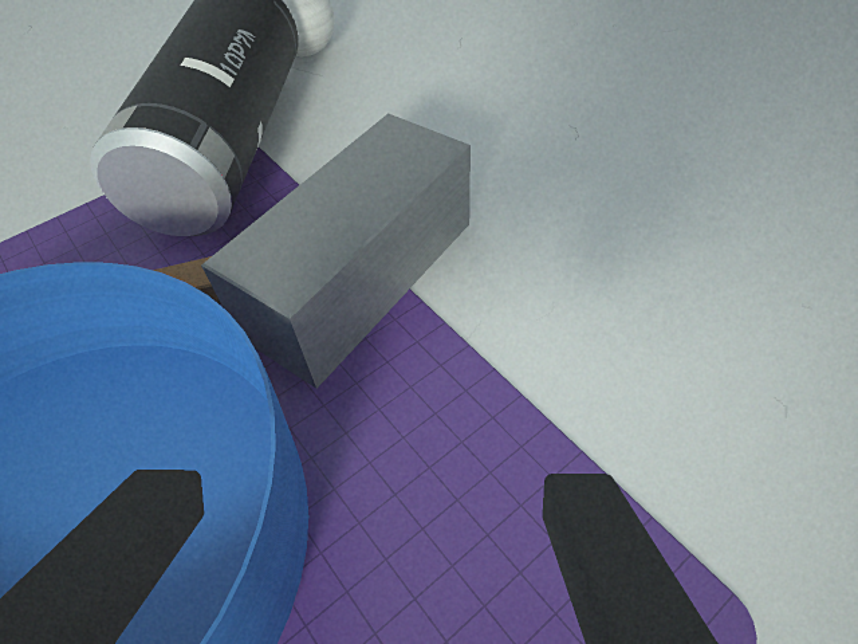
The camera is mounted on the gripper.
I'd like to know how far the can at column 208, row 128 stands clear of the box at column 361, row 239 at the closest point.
4 centimetres

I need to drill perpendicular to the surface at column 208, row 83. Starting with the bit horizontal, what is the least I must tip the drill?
56 degrees

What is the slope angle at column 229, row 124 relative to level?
64 degrees

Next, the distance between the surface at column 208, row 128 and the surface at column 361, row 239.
9 centimetres

